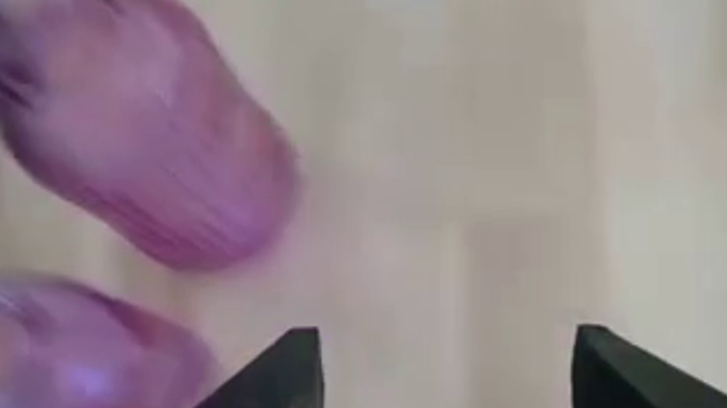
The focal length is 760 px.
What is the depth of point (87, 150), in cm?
17.8
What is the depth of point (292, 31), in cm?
28.9
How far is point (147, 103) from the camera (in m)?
0.177
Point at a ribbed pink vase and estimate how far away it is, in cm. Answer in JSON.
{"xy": [138, 127], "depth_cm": 17.8}
